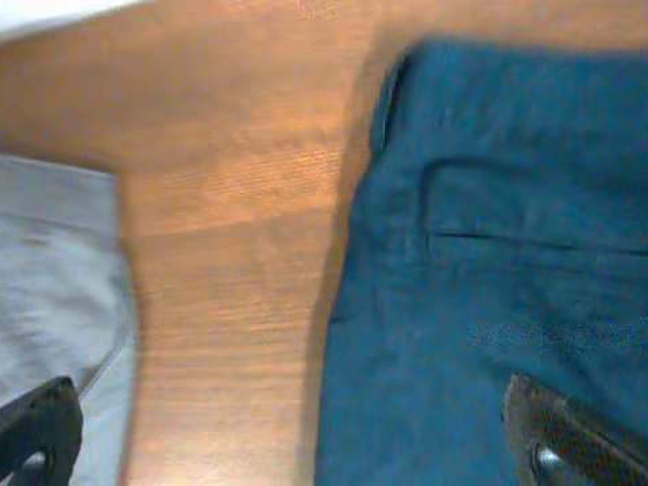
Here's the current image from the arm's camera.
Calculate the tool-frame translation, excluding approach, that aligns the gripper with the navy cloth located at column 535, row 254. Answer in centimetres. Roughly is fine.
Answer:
right by 12 cm and down by 3 cm
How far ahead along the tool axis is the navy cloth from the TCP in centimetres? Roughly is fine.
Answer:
12 cm
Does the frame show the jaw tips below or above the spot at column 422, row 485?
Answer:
above
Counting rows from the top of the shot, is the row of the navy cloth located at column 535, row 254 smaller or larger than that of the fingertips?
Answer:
smaller
